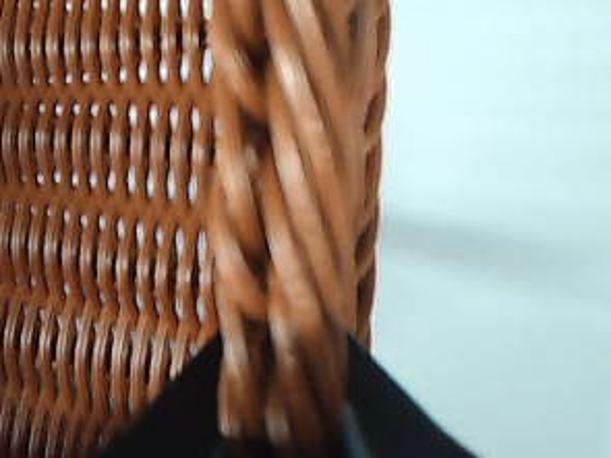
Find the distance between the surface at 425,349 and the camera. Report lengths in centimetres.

27.2 centimetres.

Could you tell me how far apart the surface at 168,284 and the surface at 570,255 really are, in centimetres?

11.7 centimetres.

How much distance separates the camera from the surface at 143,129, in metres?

0.196 metres.

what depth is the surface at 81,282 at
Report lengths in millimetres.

208 millimetres.

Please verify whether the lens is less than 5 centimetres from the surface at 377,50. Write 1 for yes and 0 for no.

0

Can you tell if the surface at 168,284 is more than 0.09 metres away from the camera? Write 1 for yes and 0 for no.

1

